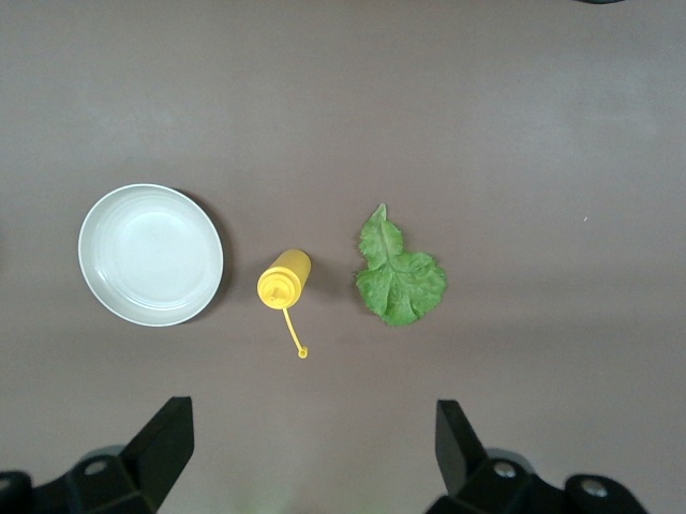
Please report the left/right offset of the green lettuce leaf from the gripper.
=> 0.092 m right
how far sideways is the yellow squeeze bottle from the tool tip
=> 0.053 m left
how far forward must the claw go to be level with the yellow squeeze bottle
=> 0.275 m
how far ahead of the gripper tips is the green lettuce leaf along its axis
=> 0.411 m
